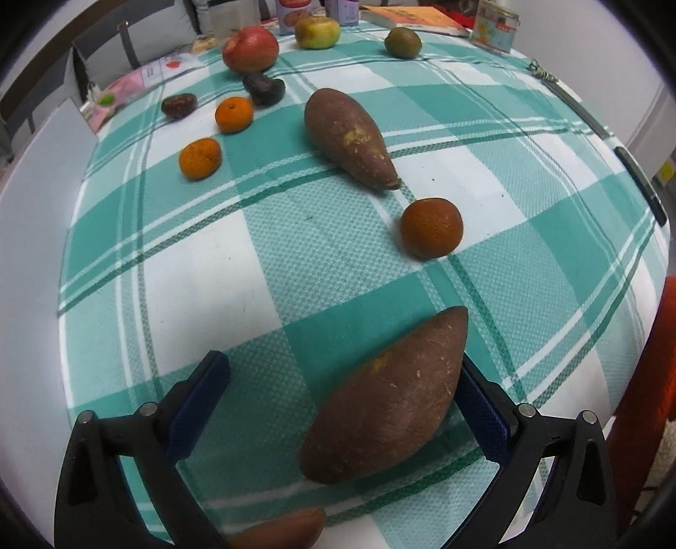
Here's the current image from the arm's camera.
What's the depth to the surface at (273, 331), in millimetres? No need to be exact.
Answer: 118
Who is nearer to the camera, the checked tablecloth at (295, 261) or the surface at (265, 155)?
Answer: checked tablecloth at (295, 261)
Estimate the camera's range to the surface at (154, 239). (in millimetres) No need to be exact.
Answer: 142
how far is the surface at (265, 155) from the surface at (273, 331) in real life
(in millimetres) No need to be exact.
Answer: 121
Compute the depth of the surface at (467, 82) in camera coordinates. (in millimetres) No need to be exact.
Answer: 216
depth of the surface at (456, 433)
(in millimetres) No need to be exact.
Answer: 96
